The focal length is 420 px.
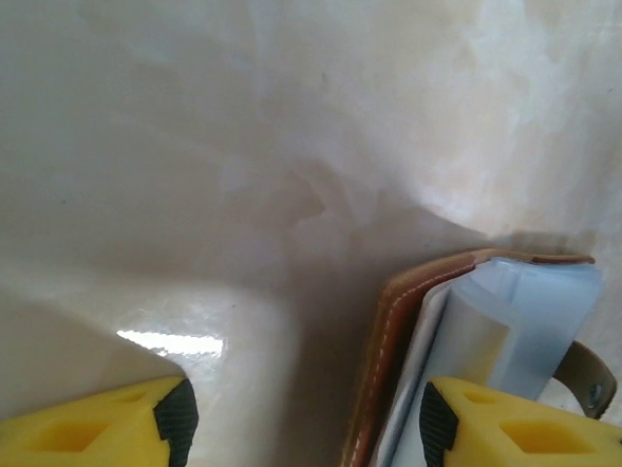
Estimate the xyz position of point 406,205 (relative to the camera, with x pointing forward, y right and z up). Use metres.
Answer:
(0.110, 0.025, 0.007)

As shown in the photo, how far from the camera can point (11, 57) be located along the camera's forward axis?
5.5cm

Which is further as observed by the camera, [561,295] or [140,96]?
[561,295]

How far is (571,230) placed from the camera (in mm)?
173

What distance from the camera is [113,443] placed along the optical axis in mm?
60

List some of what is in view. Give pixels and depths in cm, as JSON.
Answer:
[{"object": "snap strap", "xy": [589, 380], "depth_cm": 16.9}]

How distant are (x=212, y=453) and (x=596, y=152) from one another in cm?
17.0

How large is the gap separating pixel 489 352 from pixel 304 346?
0.044m

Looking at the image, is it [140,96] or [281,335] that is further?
[281,335]

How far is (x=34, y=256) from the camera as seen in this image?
0.064 metres

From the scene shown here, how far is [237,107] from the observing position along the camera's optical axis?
75 millimetres

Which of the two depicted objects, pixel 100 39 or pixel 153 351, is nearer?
pixel 100 39

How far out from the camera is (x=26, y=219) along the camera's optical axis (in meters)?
0.062

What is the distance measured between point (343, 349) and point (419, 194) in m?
0.047

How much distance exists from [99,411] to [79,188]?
1.51 inches

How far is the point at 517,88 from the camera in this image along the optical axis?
120 millimetres

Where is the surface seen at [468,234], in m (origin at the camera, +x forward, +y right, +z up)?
(0.131, 0.049, 0.000)

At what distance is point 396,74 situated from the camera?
0.306 feet
